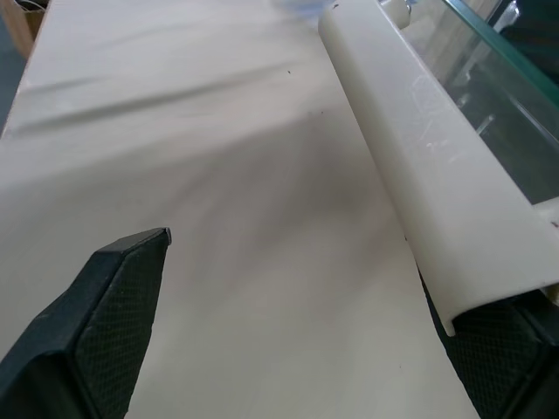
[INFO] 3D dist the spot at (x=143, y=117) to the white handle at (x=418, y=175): 18.9 centimeters
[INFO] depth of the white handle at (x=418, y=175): 7.8 centimeters
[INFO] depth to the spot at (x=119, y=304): 6.8 centimeters
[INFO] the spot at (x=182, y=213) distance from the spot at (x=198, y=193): 1.6 centimeters
